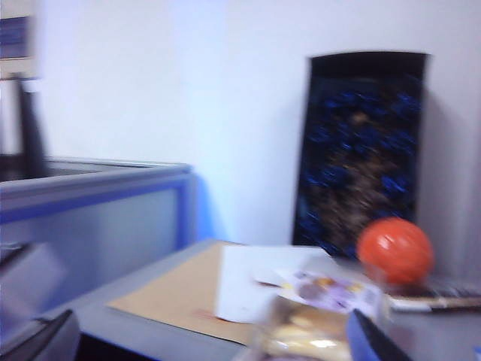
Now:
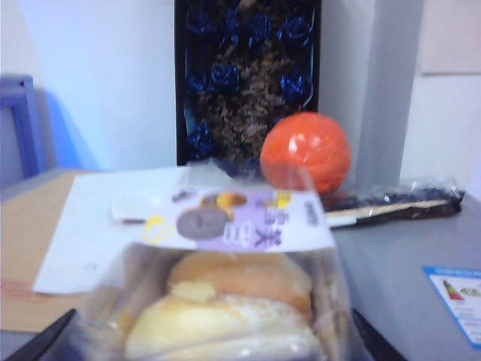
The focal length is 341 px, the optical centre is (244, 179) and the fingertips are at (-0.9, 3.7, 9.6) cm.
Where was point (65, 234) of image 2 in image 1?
[226, 286]
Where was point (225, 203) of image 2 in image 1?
[323, 284]
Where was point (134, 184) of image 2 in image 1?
[264, 258]
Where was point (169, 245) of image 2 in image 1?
[295, 300]
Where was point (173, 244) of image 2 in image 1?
[297, 300]
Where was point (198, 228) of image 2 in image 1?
[309, 294]
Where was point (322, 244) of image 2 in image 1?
[370, 314]
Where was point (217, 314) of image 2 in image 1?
[308, 333]
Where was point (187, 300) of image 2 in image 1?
[298, 326]
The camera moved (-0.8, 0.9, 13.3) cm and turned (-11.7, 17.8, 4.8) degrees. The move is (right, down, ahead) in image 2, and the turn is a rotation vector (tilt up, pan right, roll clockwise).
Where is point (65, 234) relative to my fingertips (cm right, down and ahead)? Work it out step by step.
Match in image 1: (226, 286)
Lens distortion: small
Corrected for the turn = (226, 286) rotated by (11.7, -17.8, -4.8) degrees = (124, 223)
Parallax in x = 124 − 65 = 59 px
Pixels from centre = 124 − 244 = -120 px
Depth = (focal length × move right − pixels from centre × move ahead) / parallax = (341 × (-0.8) − (-120) × 13.3) / 59 = (-272.8 − (-1596)) / 59 = 1323.2 / 59 = 22.4 cm
Right of the camera = (x − centre x) × depth / focal length = (65 − 244) × 22.4 / 341 = -11.8 cm
Down from the camera = (y − centre y) × depth / focal length = (234 − 179) × 22.4 / 341 = 3.6 cm
From the fingertips = (right, down, depth) − fingertips = (-11.8, 3.6, 22.4) − (-0.9, 3.7, 9.6) = (-10.9, -0.1, 12.8) cm
Between the fingers? no
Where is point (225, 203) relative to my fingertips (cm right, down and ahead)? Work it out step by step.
Match in image 1: (323, 284)
Lens distortion: small
Corrected for the turn = (323, 284) rotated by (11.7, -17.8, -4.8) degrees = (220, 207)
Parallax in x = 220 − 225 = -5 px, too small to triangulate
Depth ≈ 12.3 cm
Right of the camera = (x − centre x) × depth / focal length = (225 − 244) × 12.3 / 341 = -0.7 cm
Down from the camera = (y − centre y) × depth / focal length = (203 − 179) × 12.3 / 341 = 0.9 cm
From the fingertips = (right, down, depth) − fingertips = (-0.7, 0.9, 12.3) − (-0.9, 3.7, 9.6) = (0.2, -2.8, 2.7) cm
Between the fingers? no
